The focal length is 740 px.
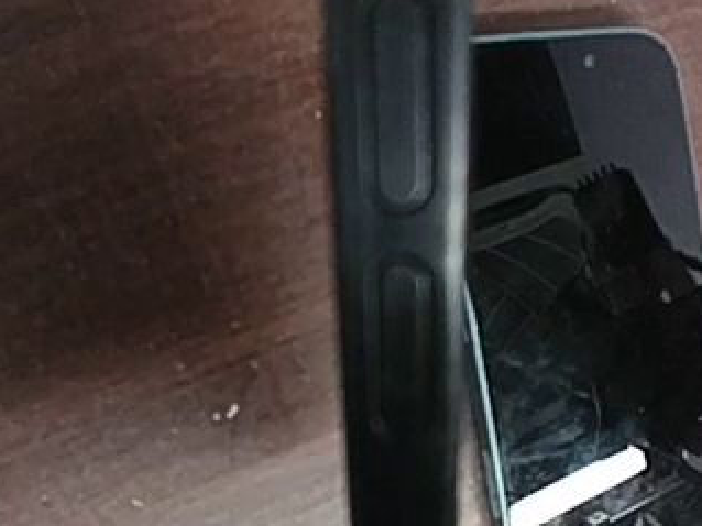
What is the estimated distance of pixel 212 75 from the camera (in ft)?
0.502

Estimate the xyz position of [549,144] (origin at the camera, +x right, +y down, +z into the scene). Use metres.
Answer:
(0.046, -0.028, 0.168)

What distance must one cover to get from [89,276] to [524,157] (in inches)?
3.89

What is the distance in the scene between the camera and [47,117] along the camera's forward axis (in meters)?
0.143

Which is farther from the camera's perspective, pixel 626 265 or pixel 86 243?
pixel 626 265

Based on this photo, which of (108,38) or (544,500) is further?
(544,500)

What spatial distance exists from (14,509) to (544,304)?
128mm

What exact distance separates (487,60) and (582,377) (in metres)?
0.078

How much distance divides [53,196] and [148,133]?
0.023 m

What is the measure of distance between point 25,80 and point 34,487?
0.278 ft

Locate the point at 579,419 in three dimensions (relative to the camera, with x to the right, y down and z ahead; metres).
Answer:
(0.056, 0.038, 0.172)

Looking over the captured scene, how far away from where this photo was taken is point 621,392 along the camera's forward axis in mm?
176

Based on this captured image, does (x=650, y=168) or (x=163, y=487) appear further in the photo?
(x=650, y=168)

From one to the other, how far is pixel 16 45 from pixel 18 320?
0.187 ft

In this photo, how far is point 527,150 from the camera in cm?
16.6

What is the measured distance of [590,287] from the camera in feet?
0.564

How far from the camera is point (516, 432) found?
0.548 ft

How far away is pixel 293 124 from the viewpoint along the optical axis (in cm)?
15.8

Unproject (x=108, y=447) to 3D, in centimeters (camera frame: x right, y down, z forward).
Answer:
(-5.2, 3.8, 14.8)

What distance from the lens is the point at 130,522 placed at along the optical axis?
149 mm

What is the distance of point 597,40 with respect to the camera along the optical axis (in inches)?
6.73
